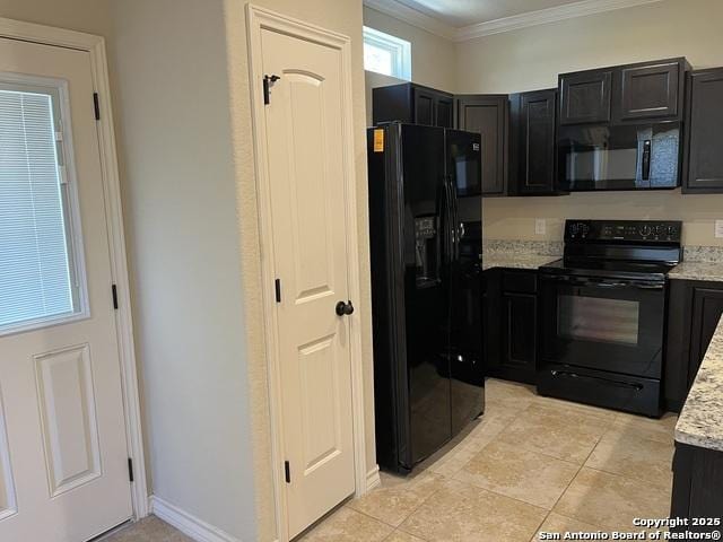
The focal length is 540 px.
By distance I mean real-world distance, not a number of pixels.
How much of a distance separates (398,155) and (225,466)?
5.16 feet

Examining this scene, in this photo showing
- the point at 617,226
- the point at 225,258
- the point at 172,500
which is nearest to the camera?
the point at 225,258

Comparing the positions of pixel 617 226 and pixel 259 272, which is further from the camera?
pixel 617 226

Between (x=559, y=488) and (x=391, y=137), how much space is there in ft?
6.24

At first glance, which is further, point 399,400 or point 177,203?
point 399,400

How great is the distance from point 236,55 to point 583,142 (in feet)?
9.04

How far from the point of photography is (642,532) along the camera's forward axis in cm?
234

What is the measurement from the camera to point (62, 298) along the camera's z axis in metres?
2.26

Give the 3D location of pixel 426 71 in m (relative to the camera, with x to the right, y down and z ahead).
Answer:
(0.52, -1.61, 4.39)

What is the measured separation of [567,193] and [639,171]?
1.98 feet

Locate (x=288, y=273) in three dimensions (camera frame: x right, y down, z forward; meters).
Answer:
(-0.29, 0.01, 2.19)

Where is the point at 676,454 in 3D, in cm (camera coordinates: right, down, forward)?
(72, 42, 124)

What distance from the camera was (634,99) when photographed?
11.7 feet

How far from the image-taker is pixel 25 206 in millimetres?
2125

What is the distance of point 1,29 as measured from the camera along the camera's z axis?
1981 mm

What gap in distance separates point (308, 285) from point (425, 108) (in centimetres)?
202

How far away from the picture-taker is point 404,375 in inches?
108

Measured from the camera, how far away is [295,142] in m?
2.18

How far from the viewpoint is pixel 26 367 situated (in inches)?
84.7

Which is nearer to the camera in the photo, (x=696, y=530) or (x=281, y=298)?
(x=696, y=530)

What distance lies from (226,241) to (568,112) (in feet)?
9.25

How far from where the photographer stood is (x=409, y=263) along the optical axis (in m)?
2.69

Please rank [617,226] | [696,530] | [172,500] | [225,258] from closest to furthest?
[696,530] < [225,258] < [172,500] < [617,226]
